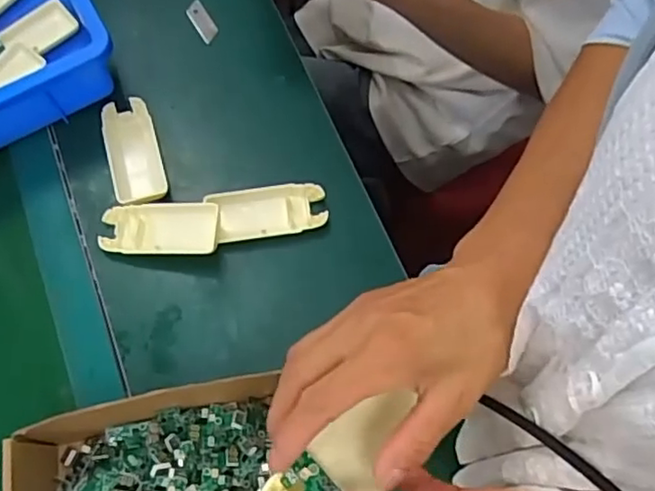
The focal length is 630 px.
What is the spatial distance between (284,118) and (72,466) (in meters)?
0.36

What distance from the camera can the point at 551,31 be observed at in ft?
1.97

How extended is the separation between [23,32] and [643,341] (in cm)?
62.6

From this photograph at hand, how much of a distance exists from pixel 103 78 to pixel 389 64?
33.8 centimetres

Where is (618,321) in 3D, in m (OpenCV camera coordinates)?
(0.096, 0.025, 0.215)

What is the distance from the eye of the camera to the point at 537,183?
1.089ft

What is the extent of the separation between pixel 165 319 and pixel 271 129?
0.688 ft

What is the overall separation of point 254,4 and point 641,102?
1.784 ft

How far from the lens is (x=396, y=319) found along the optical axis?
0.29m

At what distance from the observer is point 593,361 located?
0.23 meters

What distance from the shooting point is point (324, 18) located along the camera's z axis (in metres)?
0.82

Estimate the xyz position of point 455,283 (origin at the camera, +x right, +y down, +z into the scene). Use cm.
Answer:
(6.2, 1.9, 31.1)

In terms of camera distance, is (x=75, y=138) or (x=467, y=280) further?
(x=75, y=138)

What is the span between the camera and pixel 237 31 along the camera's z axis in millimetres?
650

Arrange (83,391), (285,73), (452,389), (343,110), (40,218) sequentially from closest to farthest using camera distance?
(452,389) → (83,391) → (40,218) → (285,73) → (343,110)

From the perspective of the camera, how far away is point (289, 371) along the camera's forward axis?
1.046ft

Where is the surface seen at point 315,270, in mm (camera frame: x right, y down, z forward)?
(-11, 22, 552)

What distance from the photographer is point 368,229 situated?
0.56m

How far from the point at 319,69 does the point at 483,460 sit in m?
0.56

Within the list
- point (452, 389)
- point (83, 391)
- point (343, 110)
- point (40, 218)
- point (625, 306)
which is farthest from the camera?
point (343, 110)

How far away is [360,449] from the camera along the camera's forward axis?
33.8cm

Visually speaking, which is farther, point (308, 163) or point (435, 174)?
point (435, 174)

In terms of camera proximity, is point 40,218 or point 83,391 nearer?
point 83,391
